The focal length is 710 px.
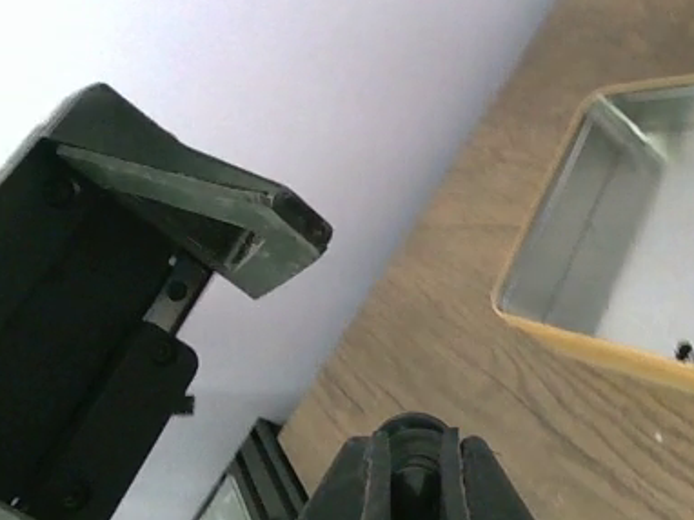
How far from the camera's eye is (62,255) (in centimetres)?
18.0

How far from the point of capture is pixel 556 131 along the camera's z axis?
0.612 meters

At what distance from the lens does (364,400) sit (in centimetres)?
65.2

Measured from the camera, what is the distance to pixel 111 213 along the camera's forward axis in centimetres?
18.9

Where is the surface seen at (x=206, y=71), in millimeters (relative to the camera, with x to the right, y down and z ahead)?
(-135, -182, 685)

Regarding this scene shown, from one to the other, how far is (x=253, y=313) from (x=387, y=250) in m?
0.165

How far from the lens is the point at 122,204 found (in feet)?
0.608

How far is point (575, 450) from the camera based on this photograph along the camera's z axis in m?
0.436

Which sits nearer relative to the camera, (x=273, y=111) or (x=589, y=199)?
(x=589, y=199)

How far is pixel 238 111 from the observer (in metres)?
0.706

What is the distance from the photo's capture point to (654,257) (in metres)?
0.452

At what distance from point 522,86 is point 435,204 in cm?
14.8

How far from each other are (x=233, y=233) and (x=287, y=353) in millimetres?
624

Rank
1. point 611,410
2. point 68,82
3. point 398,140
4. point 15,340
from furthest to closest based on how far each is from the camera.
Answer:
point 398,140, point 68,82, point 611,410, point 15,340

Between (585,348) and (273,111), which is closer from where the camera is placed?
(585,348)

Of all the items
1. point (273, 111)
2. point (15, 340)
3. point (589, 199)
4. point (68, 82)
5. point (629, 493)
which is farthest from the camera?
point (273, 111)

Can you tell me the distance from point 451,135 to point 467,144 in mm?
72

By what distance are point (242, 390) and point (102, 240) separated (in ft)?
2.031

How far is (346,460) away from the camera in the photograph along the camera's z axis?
83 millimetres

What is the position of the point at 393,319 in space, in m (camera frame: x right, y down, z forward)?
(0.045, 0.055, 0.677)

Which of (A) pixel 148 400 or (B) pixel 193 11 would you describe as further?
(B) pixel 193 11

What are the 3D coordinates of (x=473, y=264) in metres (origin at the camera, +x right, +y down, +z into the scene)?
(0.111, 0.004, 0.618)

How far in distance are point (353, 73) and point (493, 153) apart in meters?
0.174
